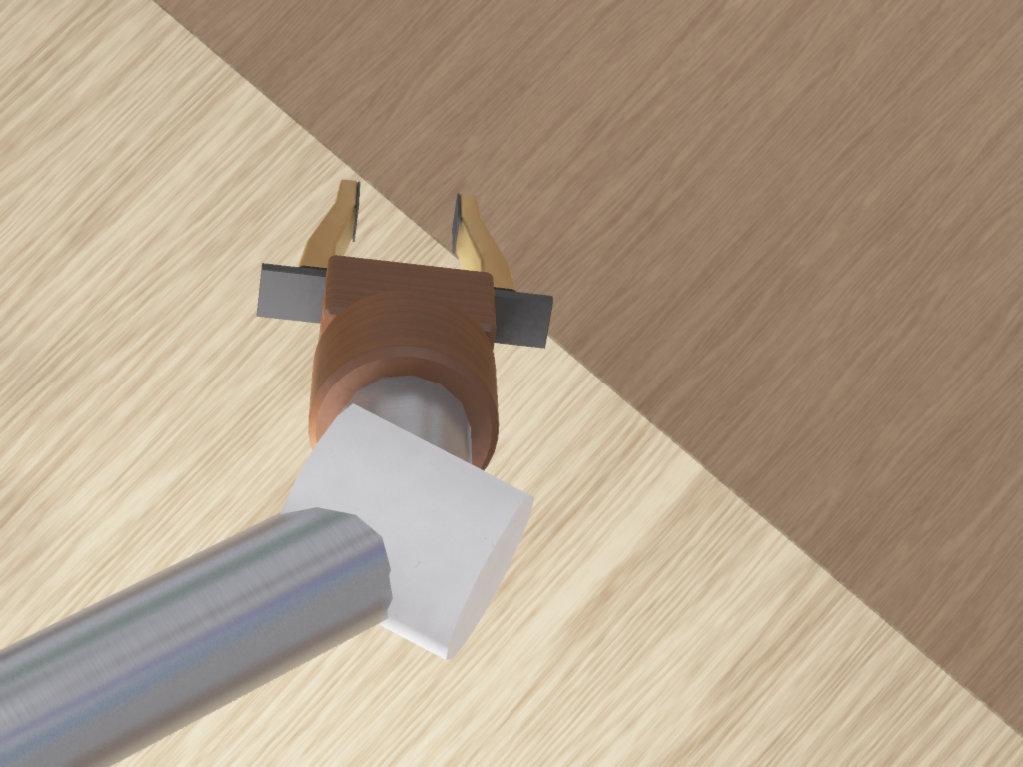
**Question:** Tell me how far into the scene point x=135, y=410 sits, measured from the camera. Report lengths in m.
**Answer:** 1.38 meters

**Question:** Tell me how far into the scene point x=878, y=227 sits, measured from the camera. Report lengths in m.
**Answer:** 2.18 meters

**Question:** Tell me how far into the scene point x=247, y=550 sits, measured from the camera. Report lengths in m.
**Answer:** 0.83 meters

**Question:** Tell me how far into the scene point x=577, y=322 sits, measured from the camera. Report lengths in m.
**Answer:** 2.16 meters

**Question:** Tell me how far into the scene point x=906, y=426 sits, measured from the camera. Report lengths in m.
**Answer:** 2.12 meters

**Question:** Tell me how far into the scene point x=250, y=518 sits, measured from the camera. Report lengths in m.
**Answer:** 1.35 meters

